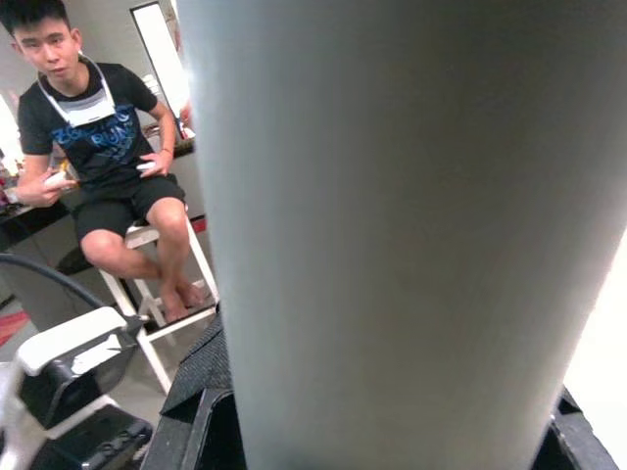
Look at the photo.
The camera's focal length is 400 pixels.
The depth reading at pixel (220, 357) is 73 mm.
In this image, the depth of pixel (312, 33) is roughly 41 mm.
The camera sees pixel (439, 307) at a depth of 49 mm.
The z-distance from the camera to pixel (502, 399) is 55 mm.
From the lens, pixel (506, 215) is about 45 mm away.
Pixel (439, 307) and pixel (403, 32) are 31 mm apart.
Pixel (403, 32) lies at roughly 40 mm from the camera.
